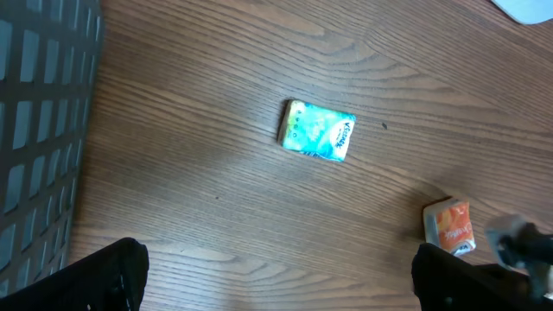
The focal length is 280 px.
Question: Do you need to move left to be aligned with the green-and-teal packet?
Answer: no

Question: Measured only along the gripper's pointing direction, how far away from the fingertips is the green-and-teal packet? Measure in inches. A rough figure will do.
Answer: 8 inches

